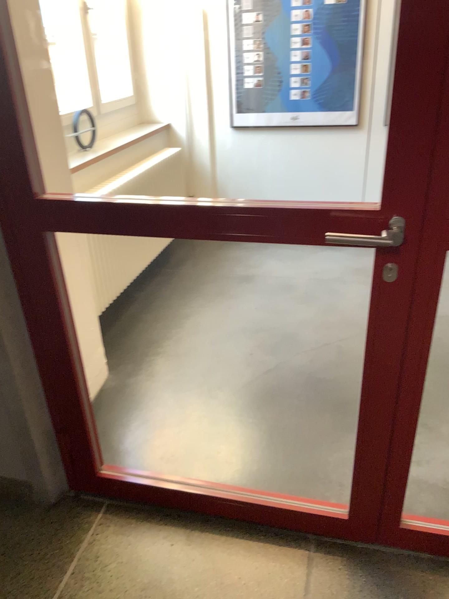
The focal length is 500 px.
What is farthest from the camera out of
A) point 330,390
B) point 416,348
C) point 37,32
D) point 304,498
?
point 330,390

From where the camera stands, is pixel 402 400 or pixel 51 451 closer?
pixel 402 400

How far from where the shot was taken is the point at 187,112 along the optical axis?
3777 millimetres

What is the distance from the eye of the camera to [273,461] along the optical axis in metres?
1.93

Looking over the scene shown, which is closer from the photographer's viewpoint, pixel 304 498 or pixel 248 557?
pixel 248 557

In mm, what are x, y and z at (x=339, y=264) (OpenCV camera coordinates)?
(794, -233, 3494)

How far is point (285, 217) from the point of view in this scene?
117cm

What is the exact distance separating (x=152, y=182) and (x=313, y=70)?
4.32 feet

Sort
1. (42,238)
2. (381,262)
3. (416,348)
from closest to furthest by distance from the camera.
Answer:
(381,262) < (416,348) < (42,238)

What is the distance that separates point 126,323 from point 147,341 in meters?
0.26

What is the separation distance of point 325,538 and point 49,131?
1716 millimetres

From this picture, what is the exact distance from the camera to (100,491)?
180 centimetres

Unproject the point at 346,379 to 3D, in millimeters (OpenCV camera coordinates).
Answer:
(573, 386, 2377)

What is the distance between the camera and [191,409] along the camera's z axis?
2230 mm

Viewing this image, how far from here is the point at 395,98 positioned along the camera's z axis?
99 centimetres

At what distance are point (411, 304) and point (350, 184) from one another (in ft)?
8.72

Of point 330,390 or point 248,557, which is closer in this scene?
point 248,557

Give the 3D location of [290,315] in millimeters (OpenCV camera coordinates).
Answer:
(378, 106, 2928)

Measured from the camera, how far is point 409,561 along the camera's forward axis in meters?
1.55

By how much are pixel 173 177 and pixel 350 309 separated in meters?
1.63

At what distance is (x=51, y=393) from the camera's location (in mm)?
1631

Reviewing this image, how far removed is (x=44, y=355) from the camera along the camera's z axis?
61.3 inches

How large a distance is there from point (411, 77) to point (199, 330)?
2.03 metres
